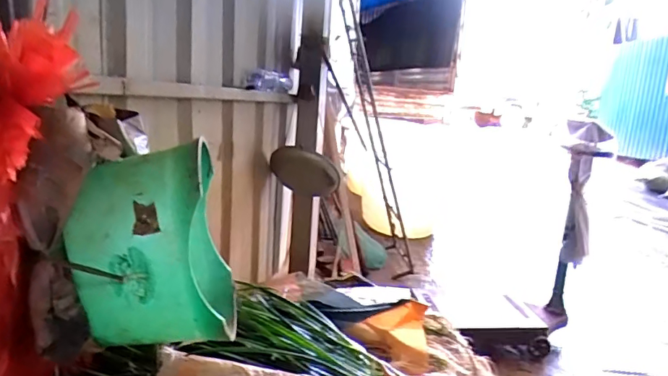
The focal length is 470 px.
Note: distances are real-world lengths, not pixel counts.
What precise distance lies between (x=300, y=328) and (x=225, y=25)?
2.595 ft

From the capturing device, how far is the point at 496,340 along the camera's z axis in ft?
7.811

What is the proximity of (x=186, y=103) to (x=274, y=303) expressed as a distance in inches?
19.33

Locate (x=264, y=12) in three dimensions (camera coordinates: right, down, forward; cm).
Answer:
(-20.9, -53.0, 142.4)

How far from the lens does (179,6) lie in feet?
3.434

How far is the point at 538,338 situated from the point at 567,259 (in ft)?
1.434

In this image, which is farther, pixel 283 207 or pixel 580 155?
pixel 580 155

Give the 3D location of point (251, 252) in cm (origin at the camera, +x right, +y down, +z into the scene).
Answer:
(-28.4, 22.4, 163.0)

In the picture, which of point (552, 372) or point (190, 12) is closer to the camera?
point (190, 12)

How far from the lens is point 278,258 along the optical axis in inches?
69.79

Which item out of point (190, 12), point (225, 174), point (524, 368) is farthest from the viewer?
point (524, 368)

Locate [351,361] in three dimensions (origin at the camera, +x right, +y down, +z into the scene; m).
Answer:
(0.031, 0.306, 0.833)

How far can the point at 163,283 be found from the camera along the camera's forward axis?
25.06 inches

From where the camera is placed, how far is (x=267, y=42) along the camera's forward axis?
4.922 feet

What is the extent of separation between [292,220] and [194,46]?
818 mm

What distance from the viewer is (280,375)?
76.5 cm

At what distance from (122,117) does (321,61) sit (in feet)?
3.148

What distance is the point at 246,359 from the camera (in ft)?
2.600

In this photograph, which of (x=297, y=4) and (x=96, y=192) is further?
(x=297, y=4)

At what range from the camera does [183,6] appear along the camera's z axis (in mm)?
1063

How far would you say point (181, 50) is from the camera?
1079mm

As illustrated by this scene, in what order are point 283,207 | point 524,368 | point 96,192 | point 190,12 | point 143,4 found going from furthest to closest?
point 524,368, point 283,207, point 190,12, point 143,4, point 96,192

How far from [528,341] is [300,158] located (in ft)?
5.464
